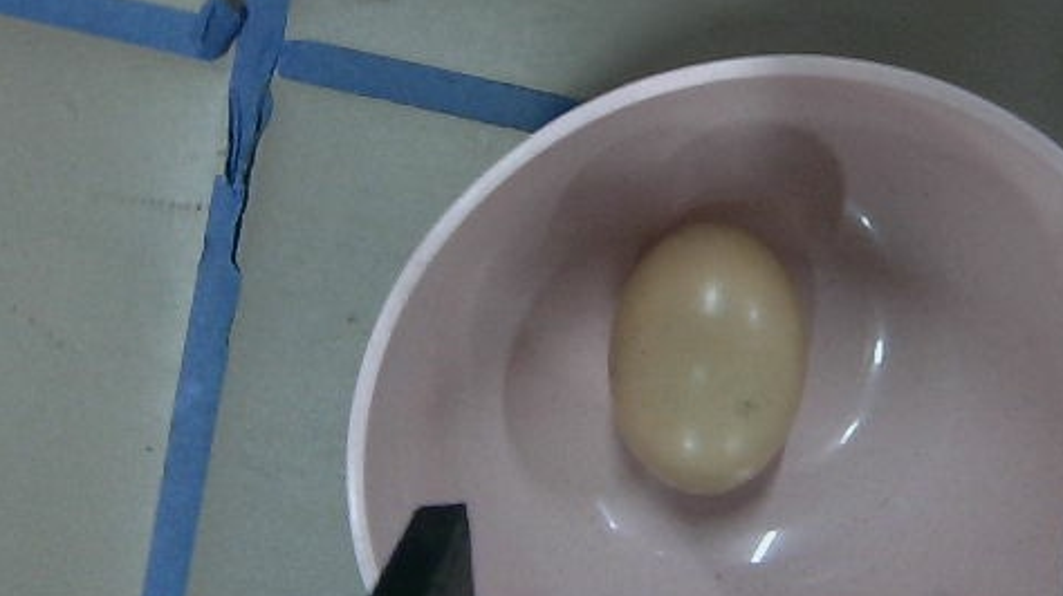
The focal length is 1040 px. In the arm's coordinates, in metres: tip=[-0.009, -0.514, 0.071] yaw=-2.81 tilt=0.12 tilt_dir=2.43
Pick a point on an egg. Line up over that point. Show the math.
Egg: pixel (707, 352)
Going straight down, the gripper lands at: (733, 409)
Offset right in the picture ≈ -0.006 m
Offset up in the picture ≈ 0.011 m
Picture right, in the arm's axes = (cos(yaw), sin(yaw)) = (cos(-2.81), sin(-2.81)) = (-0.946, -0.326)
Picture up, in the arm's axes = (-sin(yaw), cos(yaw)) = (0.326, -0.946)
Move = offset right × picture right + offset up × picture up = -0.006 × (-0.946, -0.326) + 0.011 × (0.326, -0.946) = (0.009, -0.008) m
Goal = tip + move = (-0.009, -0.514) + (0.009, -0.008) = (0.000, -0.522) m
Distance to move = √(0.009² + (-0.008)²) = 0.012 m
Lined up before the move (within 0.02 m)? 0.012 < 0.02, so yes
